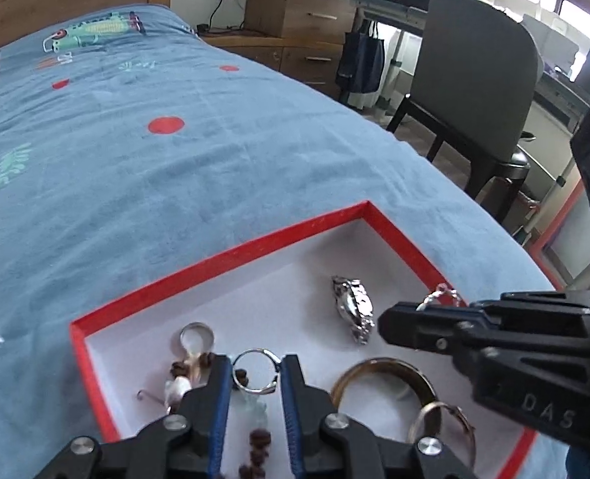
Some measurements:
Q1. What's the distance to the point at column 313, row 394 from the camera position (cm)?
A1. Somewhere near 8.8 centimetres.

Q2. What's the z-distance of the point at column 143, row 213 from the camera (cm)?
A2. The point at column 143, row 213 sits about 21.7 centimetres away.

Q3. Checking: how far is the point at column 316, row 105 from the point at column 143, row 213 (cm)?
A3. Roughly 32.3 centimetres.

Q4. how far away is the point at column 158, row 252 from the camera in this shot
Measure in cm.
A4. 19.4 centimetres.

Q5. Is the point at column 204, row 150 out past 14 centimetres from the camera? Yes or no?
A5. Yes

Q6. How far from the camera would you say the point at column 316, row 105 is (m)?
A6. 0.437 metres, roughly.

